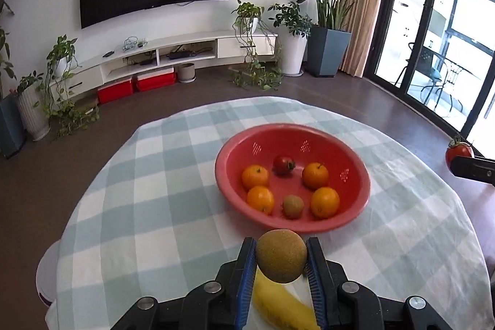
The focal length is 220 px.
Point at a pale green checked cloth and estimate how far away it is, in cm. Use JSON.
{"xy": [142, 191], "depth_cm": 28.9}
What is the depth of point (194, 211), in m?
0.283
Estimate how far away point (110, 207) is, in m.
0.258
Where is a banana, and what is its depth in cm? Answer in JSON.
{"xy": [287, 314], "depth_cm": 17.9}
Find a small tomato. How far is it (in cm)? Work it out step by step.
Pixel: (283, 165)
Opposite edges: (273, 166), (295, 166)
Size in the image = 295 - 273 = 22 px
Real size: about 3.4 cm
Distance = focal length * real size / size in the image = 220 * 3.4 / 22 = 34.0 cm
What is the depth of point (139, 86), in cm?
158.3
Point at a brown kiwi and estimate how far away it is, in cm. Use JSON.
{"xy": [282, 262], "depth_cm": 10.6}
